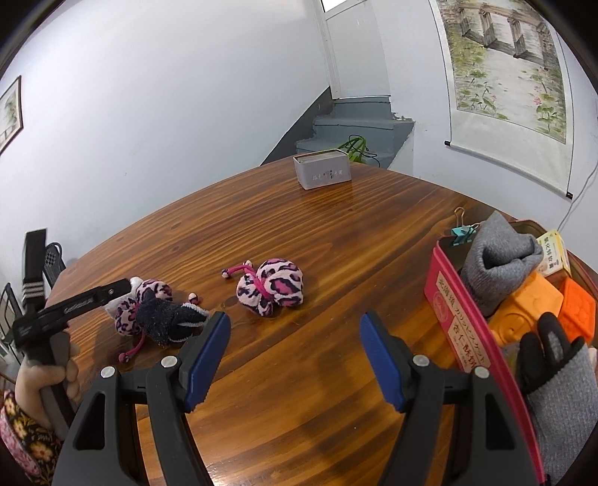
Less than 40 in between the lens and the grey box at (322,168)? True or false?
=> true
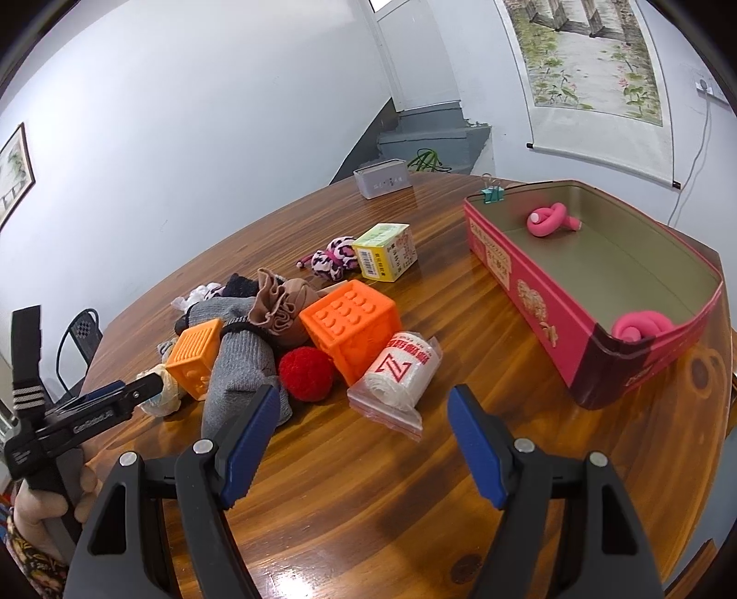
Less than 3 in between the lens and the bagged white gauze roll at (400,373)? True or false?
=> false
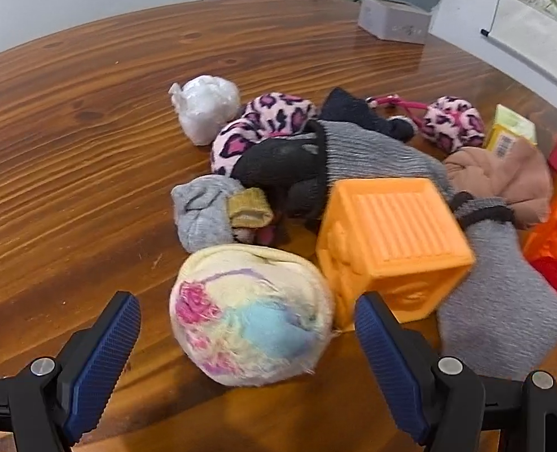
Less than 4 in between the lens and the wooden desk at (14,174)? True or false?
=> false
